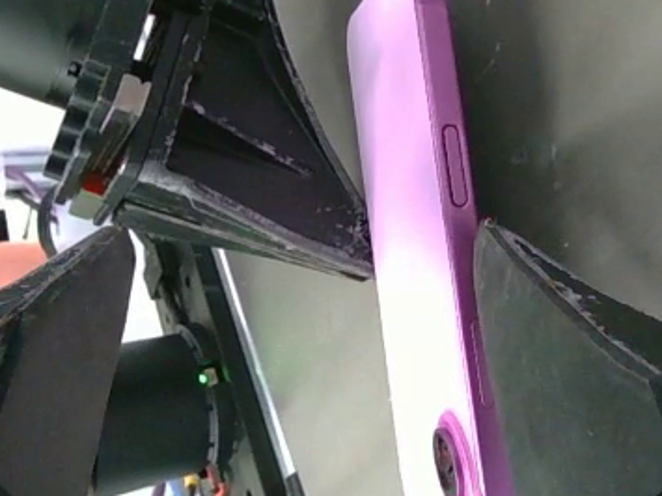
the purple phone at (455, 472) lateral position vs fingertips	right 3.2 centimeters
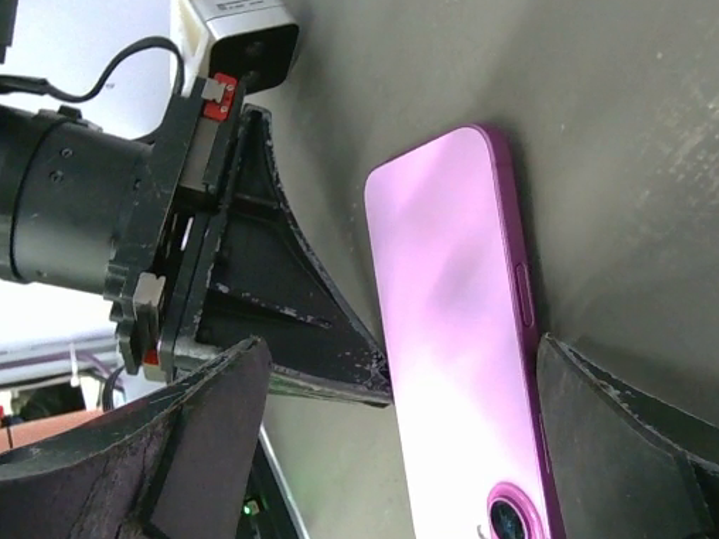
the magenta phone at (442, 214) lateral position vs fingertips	right 1.2 centimeters
